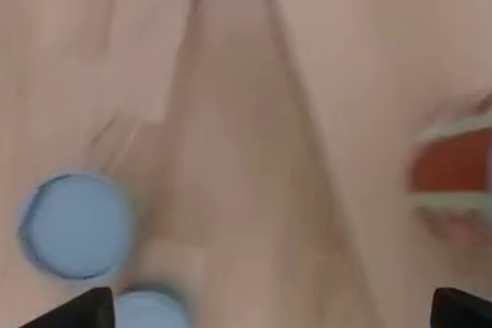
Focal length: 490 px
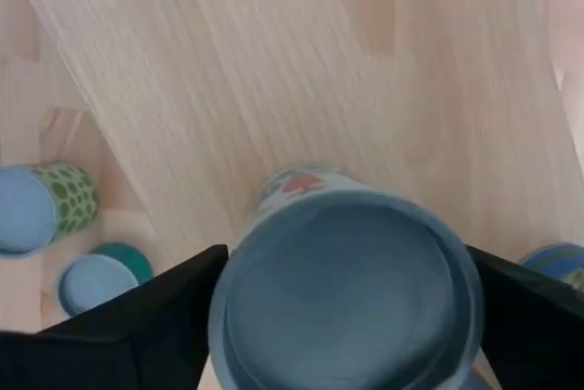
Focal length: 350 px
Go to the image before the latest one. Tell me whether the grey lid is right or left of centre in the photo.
Left
